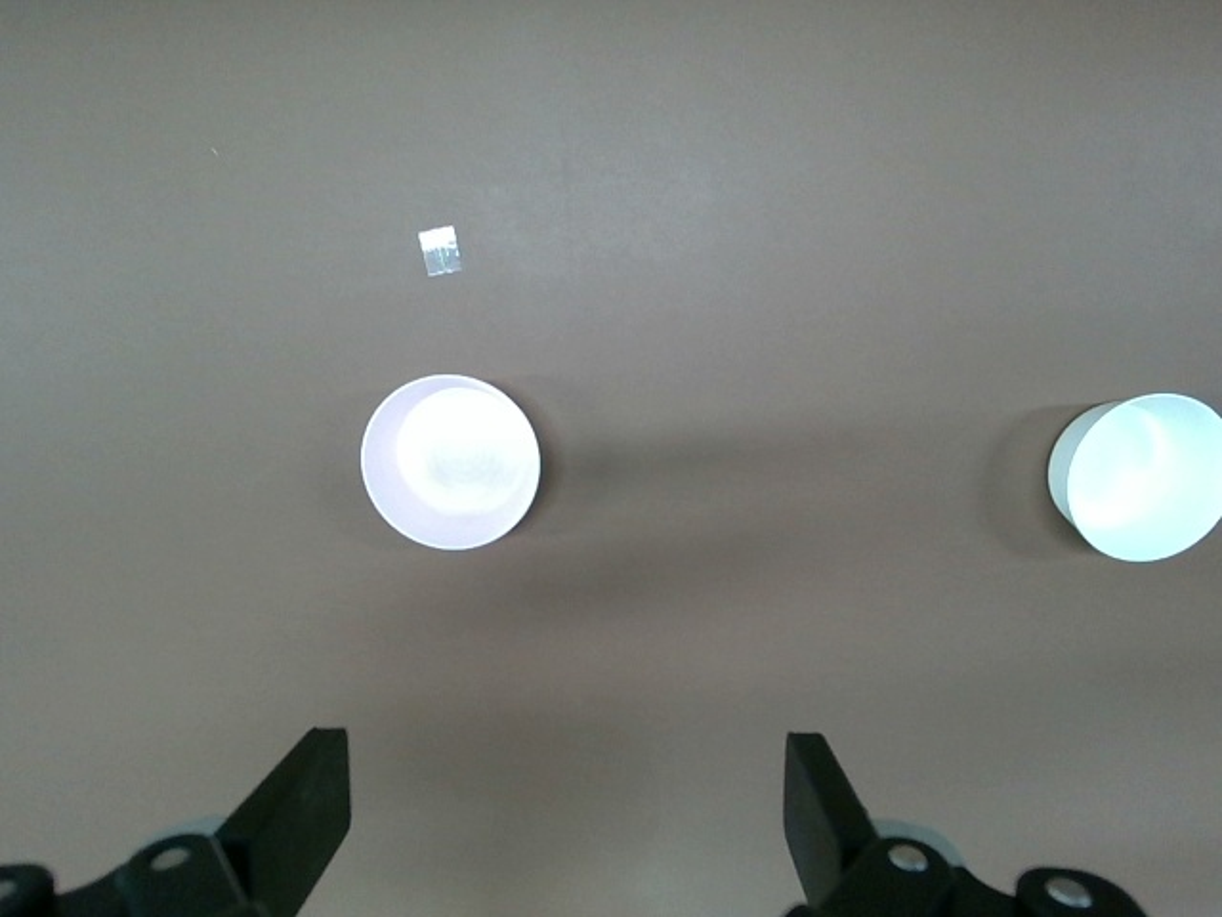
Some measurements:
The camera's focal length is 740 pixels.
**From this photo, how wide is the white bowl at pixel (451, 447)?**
121 millimeters

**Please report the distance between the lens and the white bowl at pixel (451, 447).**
529 millimeters

